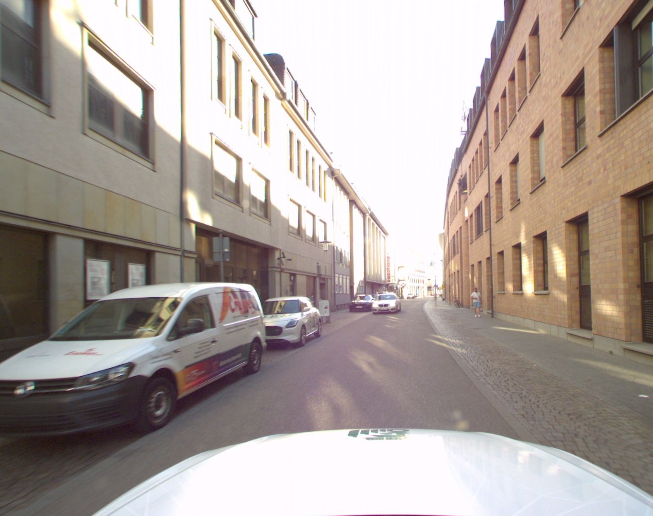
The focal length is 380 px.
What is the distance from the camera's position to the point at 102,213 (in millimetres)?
9081

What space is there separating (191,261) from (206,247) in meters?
1.81

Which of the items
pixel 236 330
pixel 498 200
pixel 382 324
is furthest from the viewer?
pixel 498 200

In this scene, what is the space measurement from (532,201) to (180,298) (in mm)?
12834

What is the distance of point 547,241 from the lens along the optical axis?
465 inches

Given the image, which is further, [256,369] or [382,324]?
[382,324]

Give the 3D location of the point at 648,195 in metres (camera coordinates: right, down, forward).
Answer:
(6.97, -1.35, 7.41)

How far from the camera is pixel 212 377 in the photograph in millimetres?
5848

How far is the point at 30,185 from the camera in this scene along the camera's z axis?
7.43 m

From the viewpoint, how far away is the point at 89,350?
15.0ft

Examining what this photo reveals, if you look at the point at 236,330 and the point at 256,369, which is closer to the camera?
the point at 236,330

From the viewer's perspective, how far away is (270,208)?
1917 cm

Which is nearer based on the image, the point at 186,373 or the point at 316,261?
the point at 186,373

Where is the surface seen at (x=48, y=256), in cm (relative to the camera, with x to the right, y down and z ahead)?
(-516, 1, 784)

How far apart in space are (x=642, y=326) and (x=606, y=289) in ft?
3.80

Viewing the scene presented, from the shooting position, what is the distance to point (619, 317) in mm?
7501

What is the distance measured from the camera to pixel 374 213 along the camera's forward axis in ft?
166

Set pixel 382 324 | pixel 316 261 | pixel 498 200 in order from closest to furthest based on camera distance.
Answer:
1. pixel 382 324
2. pixel 498 200
3. pixel 316 261

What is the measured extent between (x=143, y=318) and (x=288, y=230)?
49.6 ft

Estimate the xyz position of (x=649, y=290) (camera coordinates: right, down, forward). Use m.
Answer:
(6.74, 0.66, 7.01)

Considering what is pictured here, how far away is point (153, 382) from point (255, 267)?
46.0ft

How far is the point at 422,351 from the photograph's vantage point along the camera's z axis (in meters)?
8.79

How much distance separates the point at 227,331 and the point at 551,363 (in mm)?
6376
